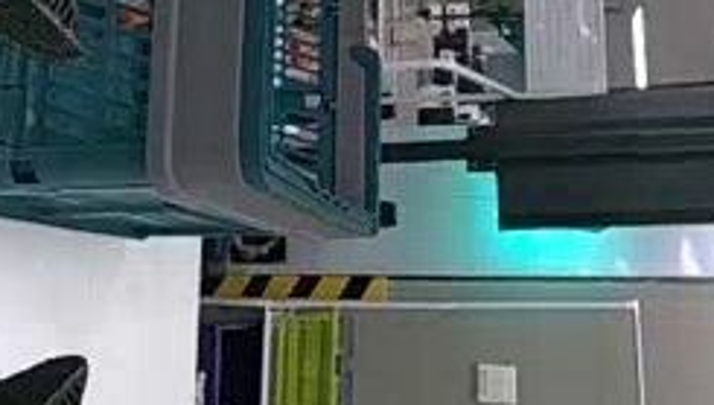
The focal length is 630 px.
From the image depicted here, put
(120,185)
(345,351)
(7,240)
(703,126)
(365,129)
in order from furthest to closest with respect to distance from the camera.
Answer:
(345,351) > (703,126) > (365,129) > (7,240) > (120,185)

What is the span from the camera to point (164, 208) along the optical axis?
437 millimetres

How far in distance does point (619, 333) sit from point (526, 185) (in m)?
0.84

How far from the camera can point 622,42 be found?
17.409ft

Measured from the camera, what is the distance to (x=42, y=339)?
495 mm

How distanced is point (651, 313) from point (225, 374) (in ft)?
4.52

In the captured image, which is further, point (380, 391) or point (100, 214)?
point (380, 391)

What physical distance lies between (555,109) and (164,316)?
3.812 ft

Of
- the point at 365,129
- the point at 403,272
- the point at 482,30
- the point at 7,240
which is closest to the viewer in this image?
the point at 7,240

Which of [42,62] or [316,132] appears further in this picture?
[316,132]

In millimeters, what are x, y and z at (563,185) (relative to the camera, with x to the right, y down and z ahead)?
(487, -41, 1519)

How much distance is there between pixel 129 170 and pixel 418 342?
199.0cm

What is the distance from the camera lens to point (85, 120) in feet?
1.05

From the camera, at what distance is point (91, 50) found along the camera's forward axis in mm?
325

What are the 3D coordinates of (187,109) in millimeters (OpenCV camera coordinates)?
(-80, -44, 295)

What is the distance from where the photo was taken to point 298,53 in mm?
610

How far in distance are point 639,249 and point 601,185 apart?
0.78m

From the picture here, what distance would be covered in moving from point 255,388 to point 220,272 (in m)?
0.49

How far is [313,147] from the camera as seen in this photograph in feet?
1.96

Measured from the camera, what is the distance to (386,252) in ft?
7.61

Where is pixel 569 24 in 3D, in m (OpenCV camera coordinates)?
(0.551, -0.463, 1.666)

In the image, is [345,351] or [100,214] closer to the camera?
[100,214]

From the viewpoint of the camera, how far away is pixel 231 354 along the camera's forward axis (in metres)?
2.05
